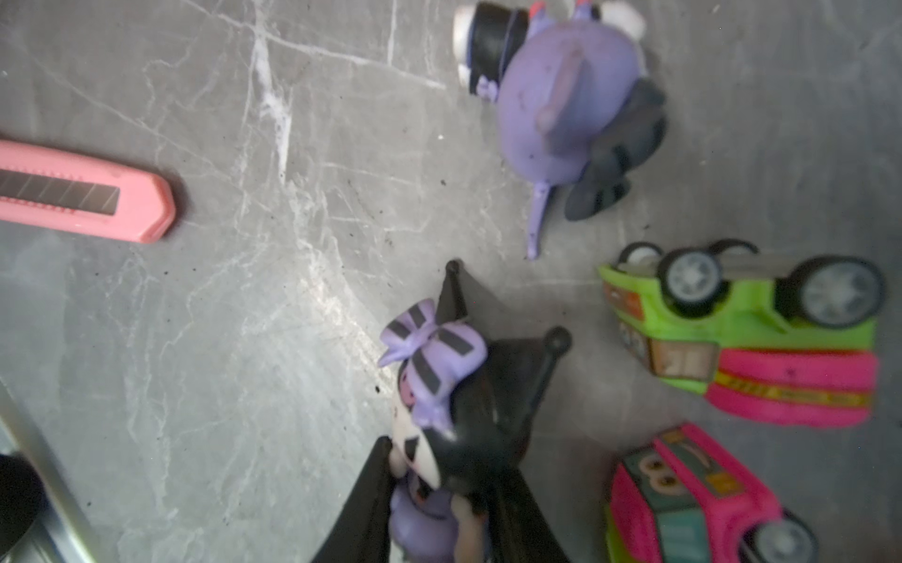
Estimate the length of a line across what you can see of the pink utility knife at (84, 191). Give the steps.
Physical span ≈ 2.6 cm
Endpoints: (77, 232), (90, 158)
Apparent span = √((90 - 77)² + (232 - 158)²) = 75 px
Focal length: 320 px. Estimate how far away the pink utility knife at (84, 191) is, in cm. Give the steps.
Depth = focal length × physical span / apparent span = 320 × 2.6 / 75 = 11.1 cm
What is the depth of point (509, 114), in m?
0.072
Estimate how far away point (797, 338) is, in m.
0.064
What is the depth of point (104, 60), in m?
0.126
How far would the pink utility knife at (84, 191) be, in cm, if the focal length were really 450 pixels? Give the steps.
Depth = focal length × physical span / apparent span = 450 × 2.6 / 75 = 15.6 cm
